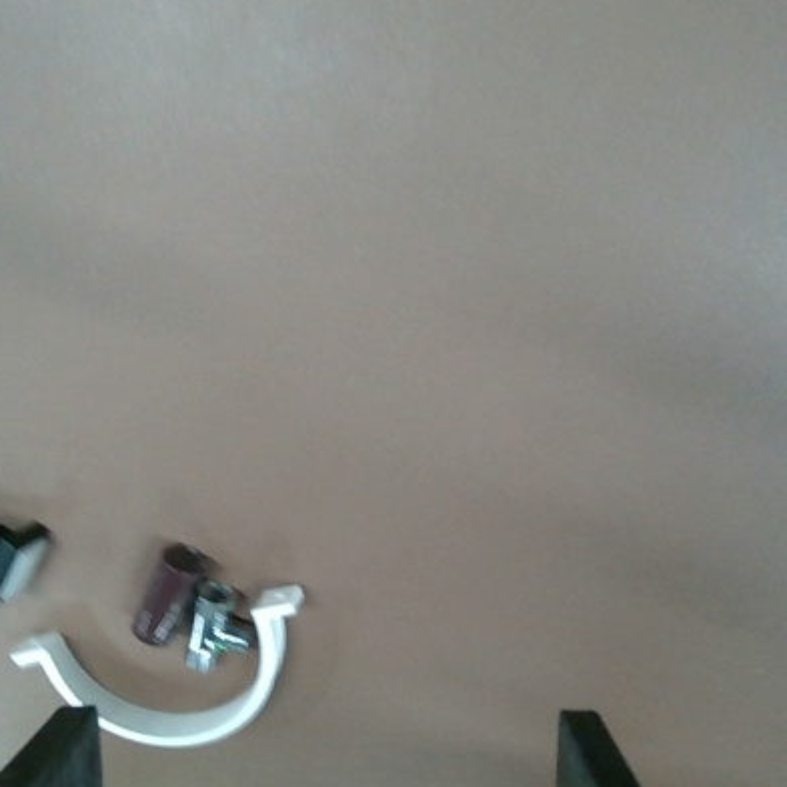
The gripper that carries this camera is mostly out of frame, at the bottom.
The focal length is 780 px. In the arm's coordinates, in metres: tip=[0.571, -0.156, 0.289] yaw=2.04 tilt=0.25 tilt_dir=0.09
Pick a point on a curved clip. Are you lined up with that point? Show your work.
Curved clip: pixel (159, 729)
Spot straight below the gripper: (405, 405)
Gap right in the picture ≈ -0.171 m
Gap up in the picture ≈ -0.226 m
Picture right, in the arm's axes = (cos(yaw), sin(yaw)) = (cos(2.04), sin(2.04)) = (-0.452, 0.892)
Picture up, in the arm's axes = (-sin(yaw), cos(yaw)) = (-0.892, -0.452)
Move = gap right × picture right + gap up × picture up = -0.171 × (-0.452, 0.892) + (-0.226) × (-0.892, -0.452) = (0.279, -0.050) m
Target = tip + move = (0.571, -0.156) + (0.279, -0.050) = (0.850, -0.206) m
Length of the move = √(0.279² + (-0.050)²) = 0.283 m
Lined up (within 0.02 m)? 0.283 ≥ 0.02, so no
